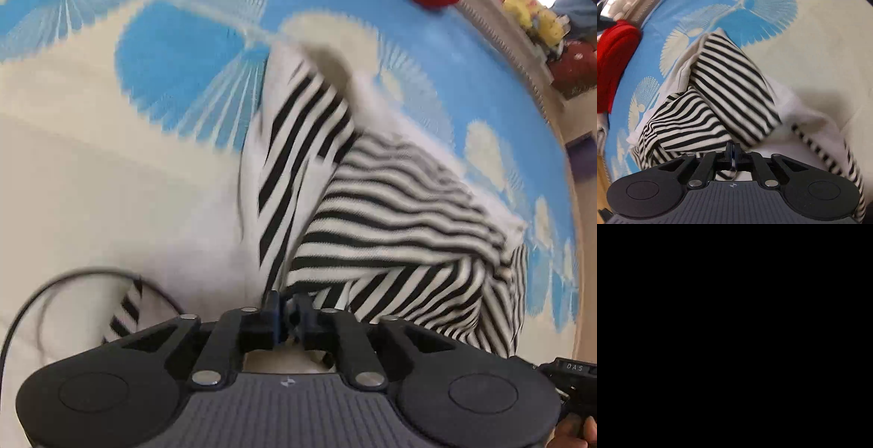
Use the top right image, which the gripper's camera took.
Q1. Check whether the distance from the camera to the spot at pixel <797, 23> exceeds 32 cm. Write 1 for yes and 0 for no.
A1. 0

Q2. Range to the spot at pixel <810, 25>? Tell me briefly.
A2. Depth: 16.8 cm.

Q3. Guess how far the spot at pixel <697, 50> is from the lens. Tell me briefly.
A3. 25.9 cm, roughly.

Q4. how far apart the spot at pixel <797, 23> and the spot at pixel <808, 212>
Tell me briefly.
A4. Close to 27.7 cm.

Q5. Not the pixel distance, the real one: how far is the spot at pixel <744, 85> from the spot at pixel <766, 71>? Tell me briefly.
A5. roughly 4.3 cm

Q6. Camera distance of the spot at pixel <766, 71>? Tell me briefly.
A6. Estimated at 20.0 cm.

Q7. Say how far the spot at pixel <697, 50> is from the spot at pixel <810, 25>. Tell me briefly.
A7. Looks like 24.7 cm.

